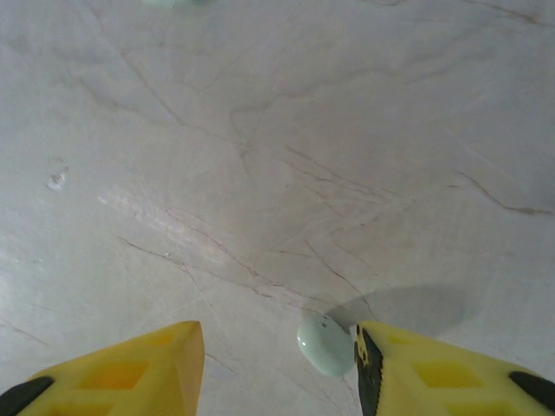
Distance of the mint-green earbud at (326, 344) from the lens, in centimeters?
Roughly 11.9 centimeters.
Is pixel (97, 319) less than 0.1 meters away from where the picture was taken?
Nope.
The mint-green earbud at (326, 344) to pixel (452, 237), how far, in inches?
Roughly 2.2 inches.
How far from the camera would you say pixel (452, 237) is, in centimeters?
Roughly 11.1 centimeters.
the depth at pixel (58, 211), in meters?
Roughly 0.130 meters.
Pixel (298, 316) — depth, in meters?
Roughly 0.124 meters.
